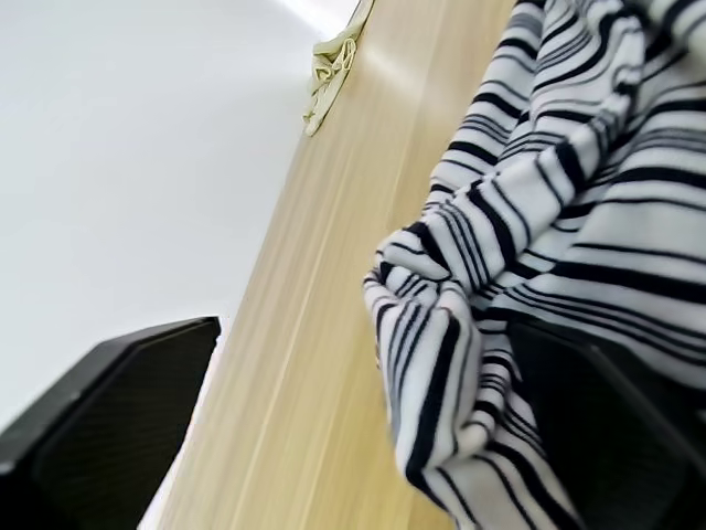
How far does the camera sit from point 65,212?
0.549 metres

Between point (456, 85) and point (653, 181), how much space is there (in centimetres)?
12.9

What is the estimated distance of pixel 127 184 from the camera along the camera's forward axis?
0.593 meters

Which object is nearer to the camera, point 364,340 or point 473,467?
point 473,467

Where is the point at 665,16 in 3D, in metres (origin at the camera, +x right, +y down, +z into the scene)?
(0.081, -0.072, 0.085)

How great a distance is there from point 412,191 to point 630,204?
0.113 meters

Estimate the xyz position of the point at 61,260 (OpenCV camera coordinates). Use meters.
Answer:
(-0.484, -0.047, 0.545)

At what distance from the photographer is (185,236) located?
63.8 cm

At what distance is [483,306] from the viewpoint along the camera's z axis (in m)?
0.092

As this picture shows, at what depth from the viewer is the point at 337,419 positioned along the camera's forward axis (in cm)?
17.2

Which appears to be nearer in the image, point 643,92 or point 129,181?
point 643,92

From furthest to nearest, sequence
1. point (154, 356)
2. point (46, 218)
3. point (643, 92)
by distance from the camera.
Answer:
point (46, 218) → point (643, 92) → point (154, 356)

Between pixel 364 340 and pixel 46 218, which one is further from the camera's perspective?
pixel 46 218

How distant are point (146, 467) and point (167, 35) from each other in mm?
817

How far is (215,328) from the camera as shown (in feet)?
0.285

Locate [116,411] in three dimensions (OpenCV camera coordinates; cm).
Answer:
(-4.1, 2.1, 5.7)

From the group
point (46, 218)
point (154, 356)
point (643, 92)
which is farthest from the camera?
point (46, 218)

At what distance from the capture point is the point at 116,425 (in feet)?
0.188

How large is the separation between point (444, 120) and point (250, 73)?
686 mm

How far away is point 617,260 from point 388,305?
0.054 m

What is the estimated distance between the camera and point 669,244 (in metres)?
0.072

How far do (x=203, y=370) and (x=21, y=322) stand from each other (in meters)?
0.654

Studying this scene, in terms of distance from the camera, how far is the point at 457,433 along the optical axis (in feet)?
0.226
